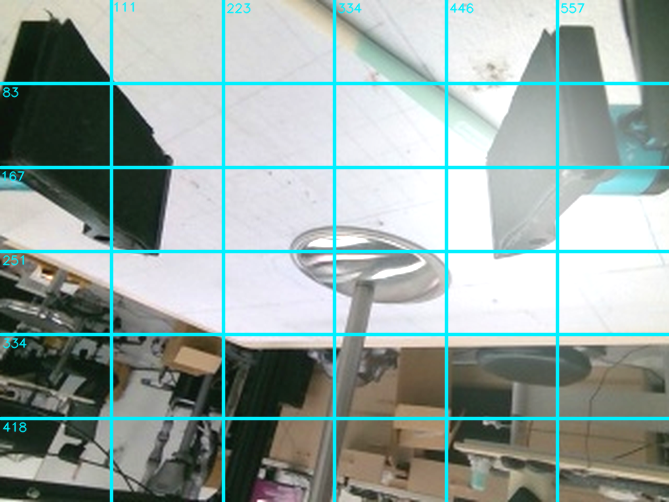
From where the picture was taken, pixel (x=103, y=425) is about 410.3cm away.
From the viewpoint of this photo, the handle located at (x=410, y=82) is 21.7cm away.
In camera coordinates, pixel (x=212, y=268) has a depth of 52.2cm.
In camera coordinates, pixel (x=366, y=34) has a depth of 20.4cm.
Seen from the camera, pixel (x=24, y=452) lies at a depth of 336.3cm.
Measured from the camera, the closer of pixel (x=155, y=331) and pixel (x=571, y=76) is pixel (x=571, y=76).
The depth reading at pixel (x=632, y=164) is 6.8cm.
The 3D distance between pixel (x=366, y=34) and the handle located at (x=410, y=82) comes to 3.1cm.
